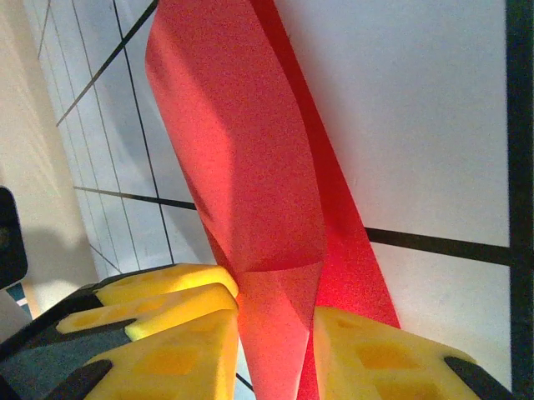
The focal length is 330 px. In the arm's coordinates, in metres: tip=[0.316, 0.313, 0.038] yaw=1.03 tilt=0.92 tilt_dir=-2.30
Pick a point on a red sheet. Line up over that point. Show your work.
Red sheet: pixel (279, 212)
Spot straight below the gripper: (318, 301)
Gap right in the picture ~ -0.022 m
Gap up in the picture ~ 0.023 m
Picture right, in the arm's axes = (cos(yaw), sin(yaw)) = (cos(1.03), sin(1.03)) = (0.515, 0.857)
Picture up, in the arm's axes = (-sin(yaw), cos(yaw)) = (-0.857, 0.515)
Move = gap right * picture right + gap up * picture up = -0.022 * (0.515, 0.857) + 0.023 * (-0.857, 0.515) = (-0.031, -0.007) m
Goal = tip + move = (0.316, 0.313) + (-0.031, -0.007) = (0.285, 0.306) m
Length of the move = sqrt((-0.031)**2 + (-0.007)**2) = 0.032 m
Already lined up (within 0.02 m)? 0.032 >= 0.02, so no
